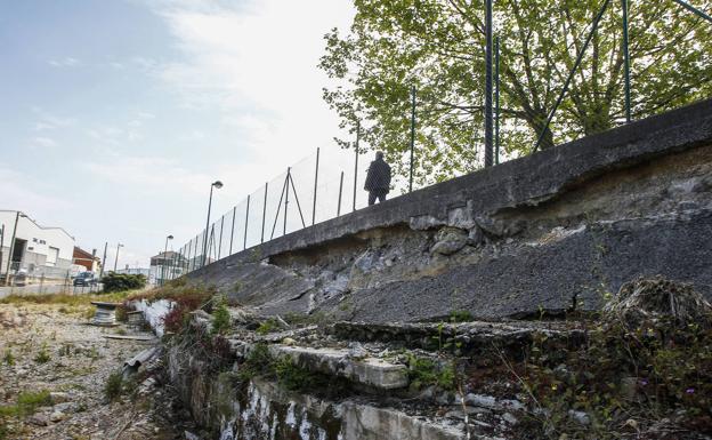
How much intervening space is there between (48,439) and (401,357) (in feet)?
13.7

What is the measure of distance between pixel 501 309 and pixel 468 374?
0.80 meters

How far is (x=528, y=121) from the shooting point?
431 inches

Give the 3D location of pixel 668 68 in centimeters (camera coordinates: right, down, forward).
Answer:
(623, -303, 919)

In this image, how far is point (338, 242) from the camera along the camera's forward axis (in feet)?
19.3

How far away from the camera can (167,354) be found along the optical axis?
6516mm

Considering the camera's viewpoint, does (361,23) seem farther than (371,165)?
Yes

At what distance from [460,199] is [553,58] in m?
8.58

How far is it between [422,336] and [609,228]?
53.6 inches

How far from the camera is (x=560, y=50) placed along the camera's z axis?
423 inches

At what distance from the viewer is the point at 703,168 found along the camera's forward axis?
262 cm

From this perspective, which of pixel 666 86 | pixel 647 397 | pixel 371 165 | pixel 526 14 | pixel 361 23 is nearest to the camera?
pixel 647 397

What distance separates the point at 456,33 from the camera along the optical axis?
12430 millimetres

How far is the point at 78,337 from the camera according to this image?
10648 millimetres

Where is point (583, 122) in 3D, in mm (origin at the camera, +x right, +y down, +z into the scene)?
(4616, -1967, 9336)

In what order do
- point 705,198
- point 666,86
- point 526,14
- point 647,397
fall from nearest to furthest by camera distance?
point 647,397 < point 705,198 < point 666,86 < point 526,14

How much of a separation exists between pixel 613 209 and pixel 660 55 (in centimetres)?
849

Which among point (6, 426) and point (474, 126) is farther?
point (474, 126)

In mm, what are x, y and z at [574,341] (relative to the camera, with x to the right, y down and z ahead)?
(954, 528, 2010)

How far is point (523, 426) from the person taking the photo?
1.78 m

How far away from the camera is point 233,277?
29.8 ft

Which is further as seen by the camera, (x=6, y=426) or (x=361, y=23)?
(x=361, y=23)

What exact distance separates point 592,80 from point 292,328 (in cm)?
840
